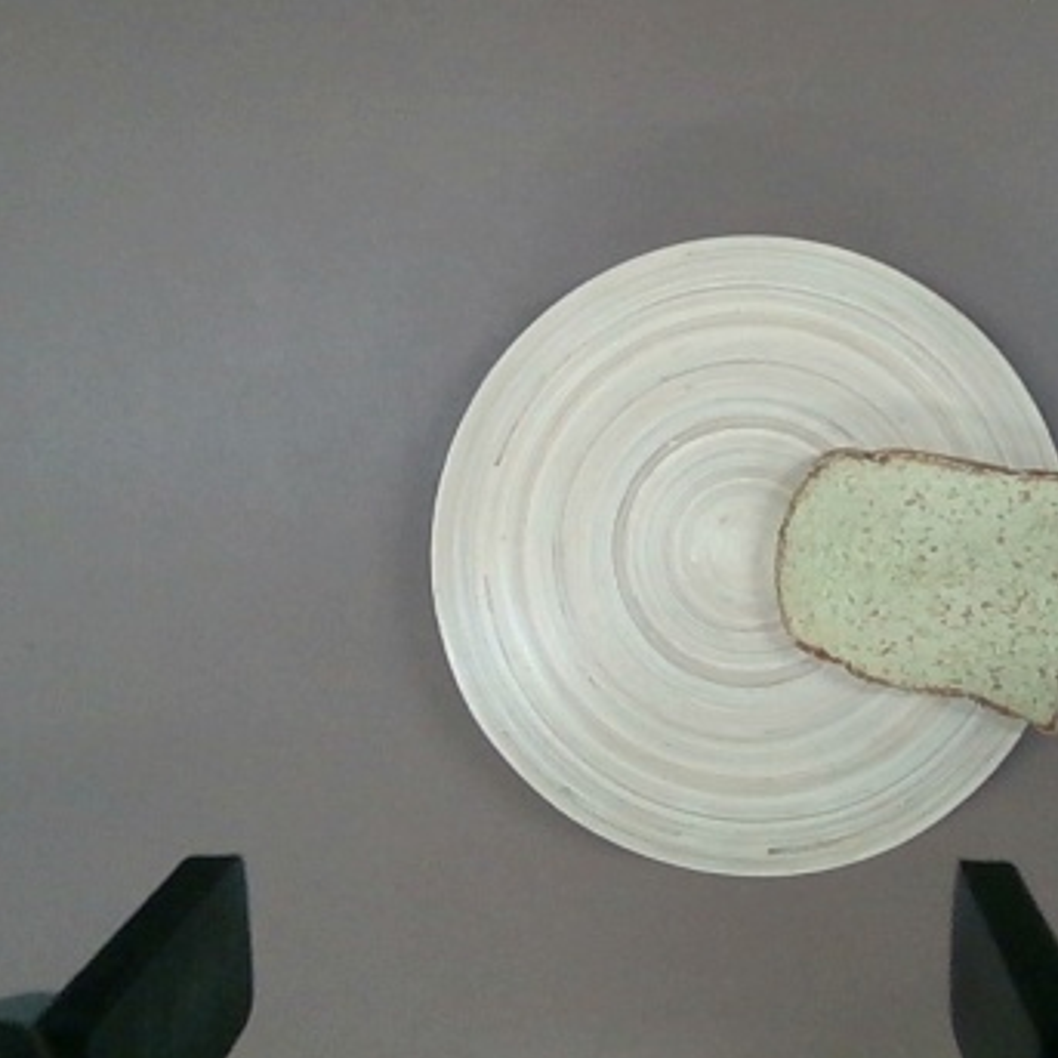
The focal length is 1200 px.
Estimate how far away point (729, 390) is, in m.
0.578
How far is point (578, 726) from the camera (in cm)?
57.6
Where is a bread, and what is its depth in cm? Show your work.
Pixel: (929, 572)
Opposite edges: (906, 686), (956, 460)
Span in pixels = √((956 − 906)² + (686 − 460)²) = 231 px
True span ≈ 10.6 cm
Distance = focal length × true span / span in pixels = 1200 × 10.6 / 231 = 55.1 cm
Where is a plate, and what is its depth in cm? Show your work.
Pixel: (636, 448)
Opposite edges: (693, 869), (780, 239)
Span in pixels = √((780 − 693)² + (869 − 239)²) = 636 px
True span ≈ 29.7 cm
Distance = focal length × true span / span in pixels = 1200 × 29.7 / 636 = 56.0 cm
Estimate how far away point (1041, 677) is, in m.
0.530
